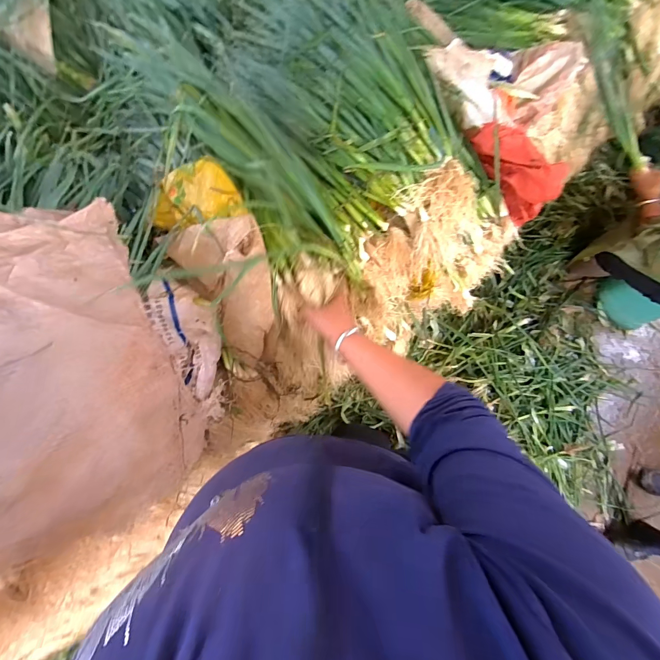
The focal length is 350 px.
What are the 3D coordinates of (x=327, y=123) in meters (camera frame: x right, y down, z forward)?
(-0.005, -0.416, 0.710)

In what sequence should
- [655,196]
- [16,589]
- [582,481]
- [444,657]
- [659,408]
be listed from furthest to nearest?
[659,408] > [582,481] > [655,196] > [16,589] > [444,657]

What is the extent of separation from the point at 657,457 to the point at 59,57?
2.58 m

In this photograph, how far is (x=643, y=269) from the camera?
1.19 meters

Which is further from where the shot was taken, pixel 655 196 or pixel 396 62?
pixel 655 196

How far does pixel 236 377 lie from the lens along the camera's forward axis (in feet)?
2.13

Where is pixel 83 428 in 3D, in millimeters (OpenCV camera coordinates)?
(-352, 140, 502)

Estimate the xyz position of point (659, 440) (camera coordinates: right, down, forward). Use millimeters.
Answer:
(1407, 471, 1504)

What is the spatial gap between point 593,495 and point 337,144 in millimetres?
1588

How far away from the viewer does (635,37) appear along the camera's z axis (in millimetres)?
1184

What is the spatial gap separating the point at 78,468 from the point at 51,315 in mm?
223

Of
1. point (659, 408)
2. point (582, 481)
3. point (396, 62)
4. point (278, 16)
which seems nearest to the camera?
point (396, 62)

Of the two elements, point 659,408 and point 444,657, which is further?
point 659,408

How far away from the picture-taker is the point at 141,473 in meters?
0.52

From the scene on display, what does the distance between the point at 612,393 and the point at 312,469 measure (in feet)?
5.84

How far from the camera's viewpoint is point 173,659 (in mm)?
205

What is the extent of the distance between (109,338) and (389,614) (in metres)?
0.55

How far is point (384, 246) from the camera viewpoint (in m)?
0.71

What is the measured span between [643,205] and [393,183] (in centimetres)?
108.3

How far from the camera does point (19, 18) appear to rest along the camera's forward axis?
3.135ft

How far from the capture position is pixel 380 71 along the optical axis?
73.7cm

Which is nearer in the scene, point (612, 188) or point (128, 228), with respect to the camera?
point (128, 228)

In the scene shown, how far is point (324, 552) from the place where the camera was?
0.20 meters
